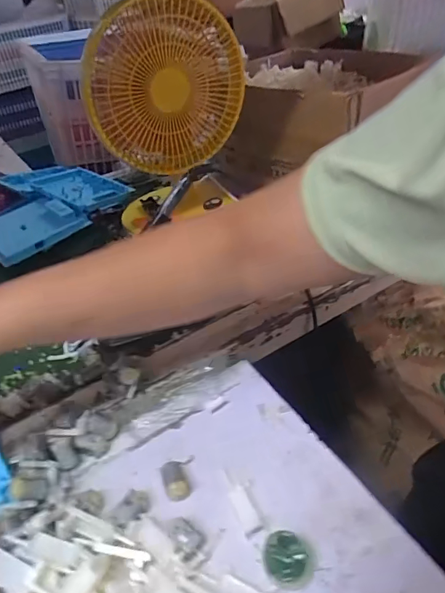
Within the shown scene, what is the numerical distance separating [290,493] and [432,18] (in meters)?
1.189

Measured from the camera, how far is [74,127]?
1.256m

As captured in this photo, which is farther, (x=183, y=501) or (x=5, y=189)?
(x=5, y=189)

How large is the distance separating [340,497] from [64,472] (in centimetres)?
23.3

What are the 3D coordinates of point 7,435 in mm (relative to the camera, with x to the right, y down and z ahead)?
(-208, 133, 404)

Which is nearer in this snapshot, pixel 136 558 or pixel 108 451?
pixel 136 558

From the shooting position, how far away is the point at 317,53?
31.60 inches

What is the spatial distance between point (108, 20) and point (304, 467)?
19.45 inches

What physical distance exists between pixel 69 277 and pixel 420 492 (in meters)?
0.466

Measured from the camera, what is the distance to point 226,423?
0.409 meters

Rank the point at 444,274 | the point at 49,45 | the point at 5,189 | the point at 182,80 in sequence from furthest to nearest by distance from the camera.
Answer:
the point at 49,45 → the point at 5,189 → the point at 182,80 → the point at 444,274

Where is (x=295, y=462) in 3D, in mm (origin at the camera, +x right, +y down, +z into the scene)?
(60, 140, 371)

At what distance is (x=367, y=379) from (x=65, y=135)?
1100 mm

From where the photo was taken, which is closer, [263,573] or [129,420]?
[263,573]

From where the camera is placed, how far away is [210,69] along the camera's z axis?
555 mm

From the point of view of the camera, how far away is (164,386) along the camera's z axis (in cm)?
43.9

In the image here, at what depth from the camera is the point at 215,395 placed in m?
0.433

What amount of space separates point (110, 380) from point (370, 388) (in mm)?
760

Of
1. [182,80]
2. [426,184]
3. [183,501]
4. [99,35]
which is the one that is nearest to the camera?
[426,184]

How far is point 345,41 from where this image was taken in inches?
56.59

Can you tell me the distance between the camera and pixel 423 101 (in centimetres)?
22.5

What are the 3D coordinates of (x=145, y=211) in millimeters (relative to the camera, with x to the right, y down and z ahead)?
(-130, -142, 702)

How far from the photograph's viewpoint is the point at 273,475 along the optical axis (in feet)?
1.197
